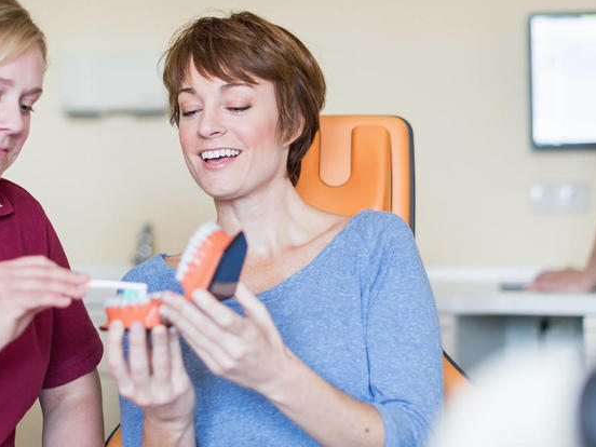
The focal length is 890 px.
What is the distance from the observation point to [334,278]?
58.3 inches

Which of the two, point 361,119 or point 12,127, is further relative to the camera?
point 361,119

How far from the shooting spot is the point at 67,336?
147 centimetres

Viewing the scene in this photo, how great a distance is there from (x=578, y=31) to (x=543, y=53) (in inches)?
4.8

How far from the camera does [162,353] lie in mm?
1159

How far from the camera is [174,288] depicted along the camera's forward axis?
1.57 metres

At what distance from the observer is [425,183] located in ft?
9.64

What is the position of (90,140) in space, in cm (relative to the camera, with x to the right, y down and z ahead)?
(-71, -28, 303)

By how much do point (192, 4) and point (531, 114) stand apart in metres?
1.17

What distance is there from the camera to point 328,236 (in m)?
1.57

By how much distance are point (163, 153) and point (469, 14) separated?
3.63 feet

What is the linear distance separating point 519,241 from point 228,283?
6.44ft

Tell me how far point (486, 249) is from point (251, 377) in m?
1.94

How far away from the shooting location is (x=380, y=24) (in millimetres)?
2933

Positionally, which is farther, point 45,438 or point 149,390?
point 45,438

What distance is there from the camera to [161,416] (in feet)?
4.20

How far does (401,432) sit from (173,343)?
13.7 inches

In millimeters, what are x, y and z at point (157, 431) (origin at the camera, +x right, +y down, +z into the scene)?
(-206, 303, 1315)

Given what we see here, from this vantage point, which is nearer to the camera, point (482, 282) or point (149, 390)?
point (149, 390)

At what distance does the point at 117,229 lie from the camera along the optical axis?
304 centimetres

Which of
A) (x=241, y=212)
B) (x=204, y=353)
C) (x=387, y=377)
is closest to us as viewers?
(x=204, y=353)

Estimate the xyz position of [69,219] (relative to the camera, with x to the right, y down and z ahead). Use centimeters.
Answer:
(-79, -1, 306)

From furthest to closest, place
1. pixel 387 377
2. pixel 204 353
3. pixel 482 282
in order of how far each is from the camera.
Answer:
pixel 482 282 > pixel 387 377 > pixel 204 353
